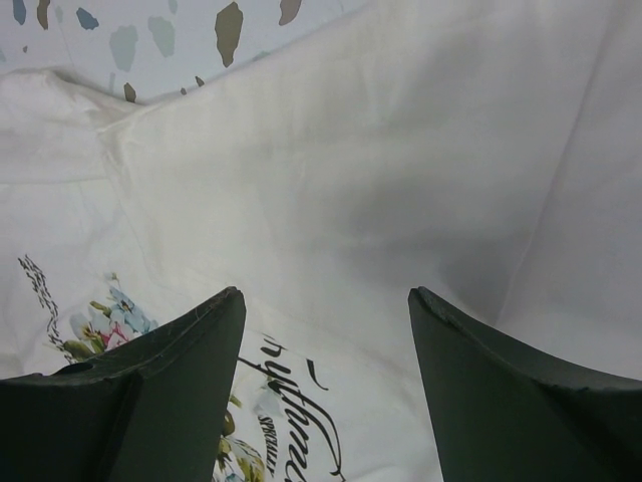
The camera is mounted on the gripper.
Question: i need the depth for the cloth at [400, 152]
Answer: ~153 mm.

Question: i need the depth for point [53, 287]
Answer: ~311 mm.

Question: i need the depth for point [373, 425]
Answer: ~210 mm.

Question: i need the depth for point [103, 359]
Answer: ~80 mm.

